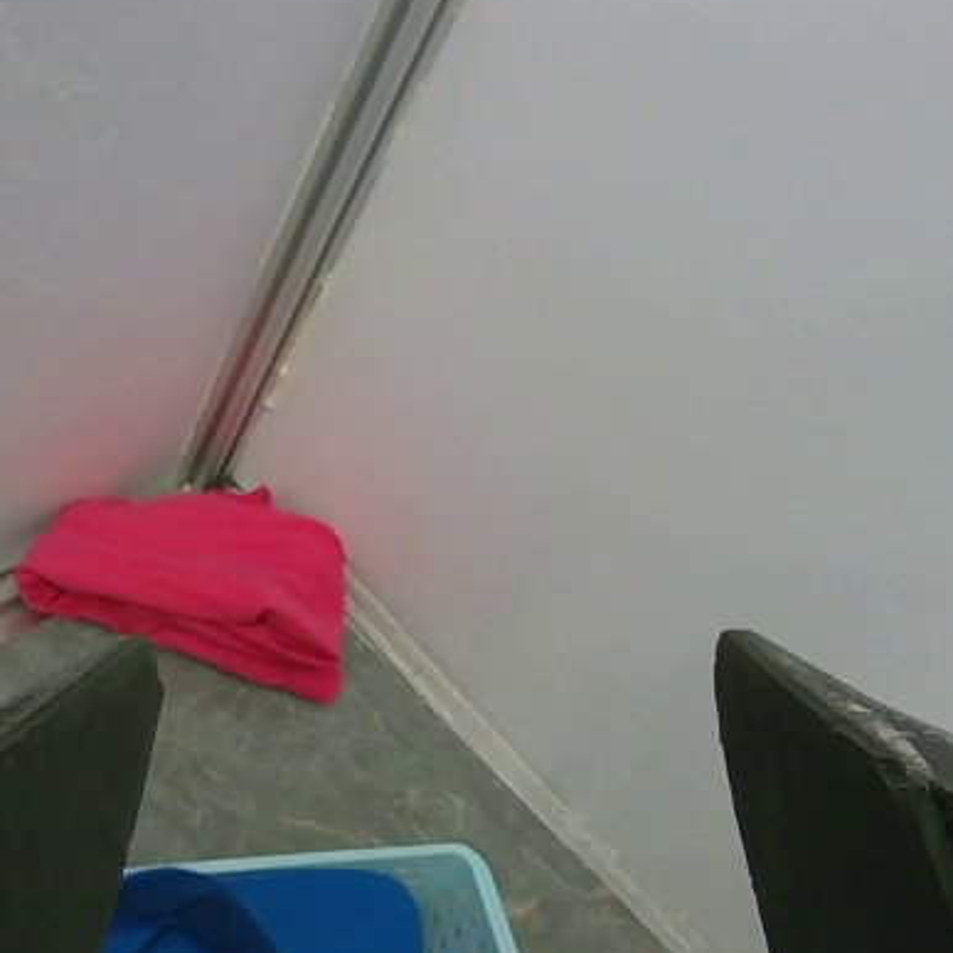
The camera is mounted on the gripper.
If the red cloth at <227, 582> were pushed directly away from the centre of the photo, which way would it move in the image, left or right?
Left.
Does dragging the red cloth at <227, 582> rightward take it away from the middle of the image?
No.
